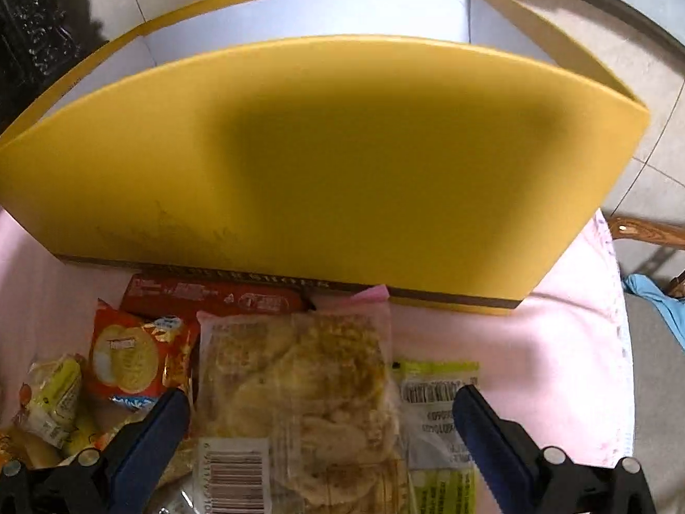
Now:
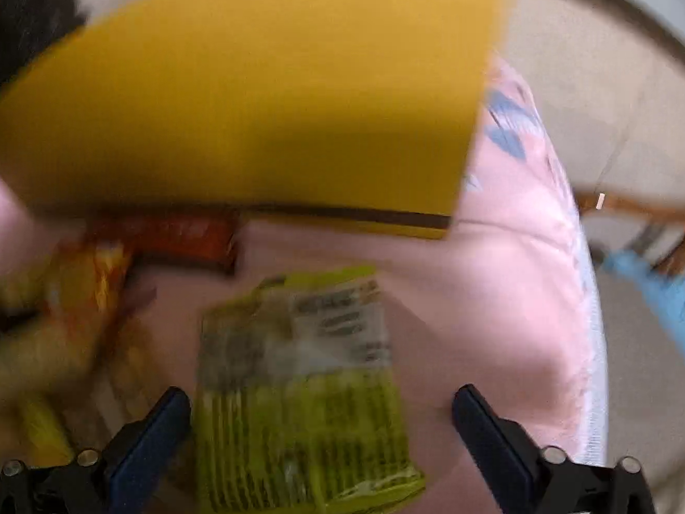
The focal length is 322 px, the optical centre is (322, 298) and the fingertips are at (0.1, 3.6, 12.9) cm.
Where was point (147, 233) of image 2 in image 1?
[209, 301]
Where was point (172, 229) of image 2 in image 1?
[239, 300]
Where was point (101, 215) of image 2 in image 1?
[145, 275]
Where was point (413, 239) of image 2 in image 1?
[487, 317]
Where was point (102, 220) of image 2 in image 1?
[148, 280]
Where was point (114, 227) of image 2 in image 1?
[165, 292]
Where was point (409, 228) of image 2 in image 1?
[483, 308]
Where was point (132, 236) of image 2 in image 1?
[191, 305]
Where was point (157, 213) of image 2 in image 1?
[217, 280]
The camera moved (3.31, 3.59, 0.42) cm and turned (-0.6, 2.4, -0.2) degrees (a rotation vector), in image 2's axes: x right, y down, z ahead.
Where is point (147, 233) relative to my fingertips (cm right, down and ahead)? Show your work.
Match in image 1: (209, 301)
Lens distortion: too large to triangulate
Depth ≈ 14.2 cm
Right of the camera ≈ -8.8 cm
Down from the camera ≈ -3.3 cm
Offset = (right, down, depth) - fingertips = (-8.8, -3.3, 14.2) - (0.1, 3.6, 12.9) = (-8.9, -6.9, 1.3) cm
Would closing now pinch that exact spot? no
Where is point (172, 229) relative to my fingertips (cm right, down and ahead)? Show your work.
Match in image 1: (239, 300)
Lens distortion: too large to triangulate
Depth ≈ 14.3 cm
Right of the camera ≈ -7.3 cm
Down from the camera ≈ -3.4 cm
Offset = (right, down, depth) - fingertips = (-7.3, -3.4, 14.3) - (0.1, 3.6, 12.9) = (-7.4, -7.0, 1.4) cm
Would closing now pinch that exact spot? no
